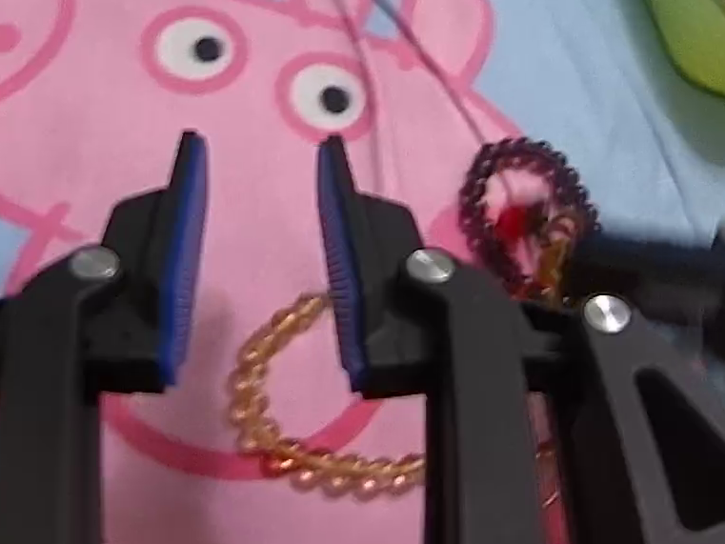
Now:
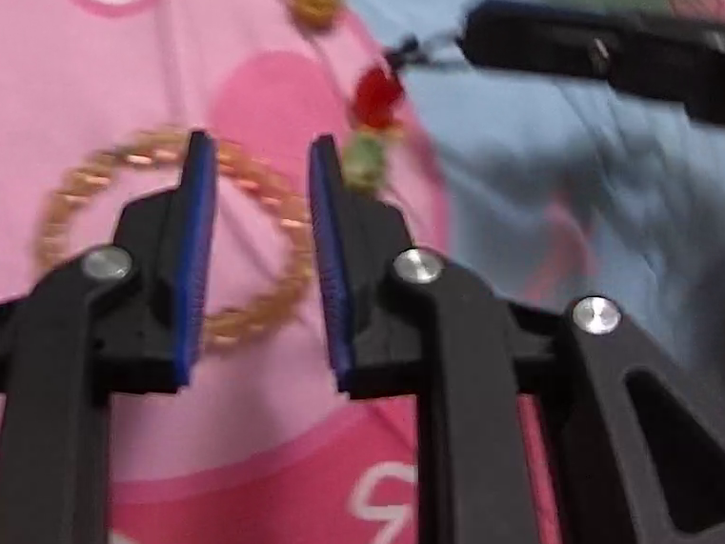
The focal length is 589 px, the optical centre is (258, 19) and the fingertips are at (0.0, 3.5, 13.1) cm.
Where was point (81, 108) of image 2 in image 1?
[287, 241]
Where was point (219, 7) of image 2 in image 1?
[428, 145]
